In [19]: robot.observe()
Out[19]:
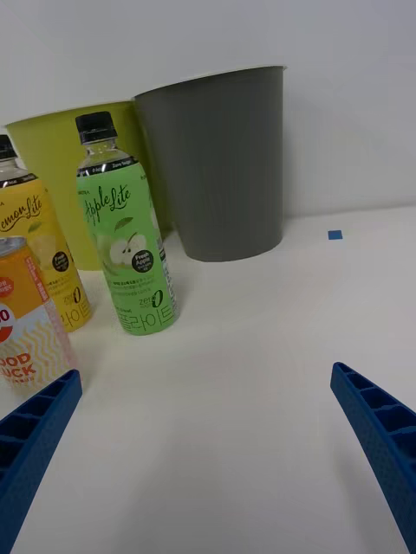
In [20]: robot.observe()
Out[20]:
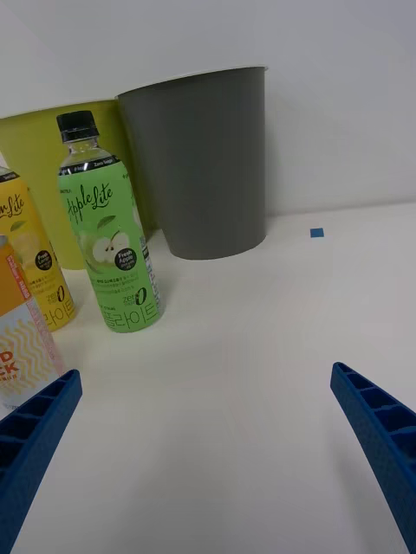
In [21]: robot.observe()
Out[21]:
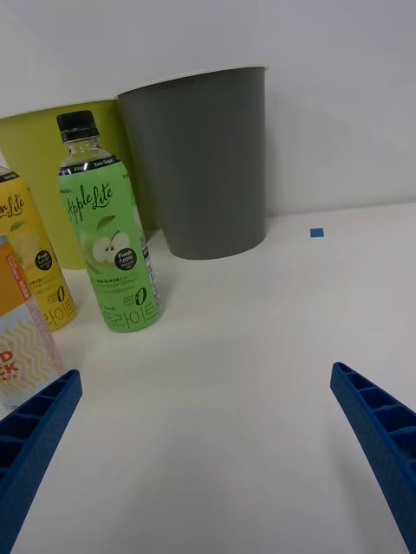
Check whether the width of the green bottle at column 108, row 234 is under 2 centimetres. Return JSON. {"estimate": false}
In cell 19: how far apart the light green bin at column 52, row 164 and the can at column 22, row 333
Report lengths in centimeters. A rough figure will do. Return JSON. {"estimate_cm": 31}
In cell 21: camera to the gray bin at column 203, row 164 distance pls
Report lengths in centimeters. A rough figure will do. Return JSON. {"estimate_cm": 42}
